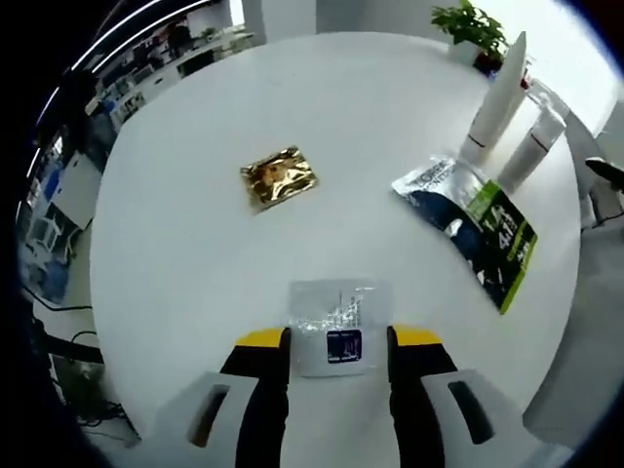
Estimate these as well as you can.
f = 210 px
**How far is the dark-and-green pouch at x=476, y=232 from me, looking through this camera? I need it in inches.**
6.0 in, roughly.

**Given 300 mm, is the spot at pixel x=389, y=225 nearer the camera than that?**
yes

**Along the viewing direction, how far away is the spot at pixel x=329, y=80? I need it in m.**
Looks like 0.283 m.

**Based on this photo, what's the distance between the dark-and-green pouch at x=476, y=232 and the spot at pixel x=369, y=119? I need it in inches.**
About 7.1 in, straight-line.

